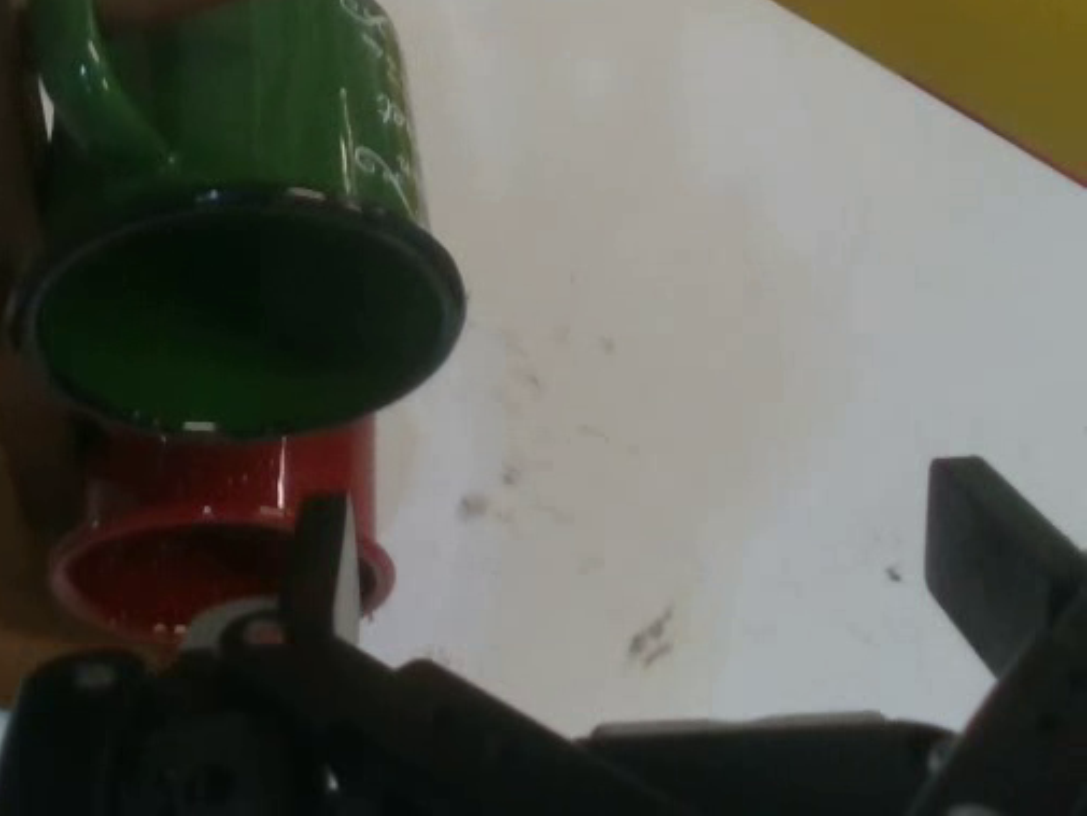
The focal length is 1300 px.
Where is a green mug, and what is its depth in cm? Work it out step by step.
Location: (246, 212)
Edges: (45, 174), (421, 189)
Span in pixels = sqrt((421 - 45)^2 + (189 - 174)^2) = 376 px
True span: about 7.4 cm
Distance from the camera = focal length * true span / span in pixels = 1300 * 7.4 / 376 = 25.6 cm
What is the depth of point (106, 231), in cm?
23.4
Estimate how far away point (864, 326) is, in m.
0.561
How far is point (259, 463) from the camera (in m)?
0.354
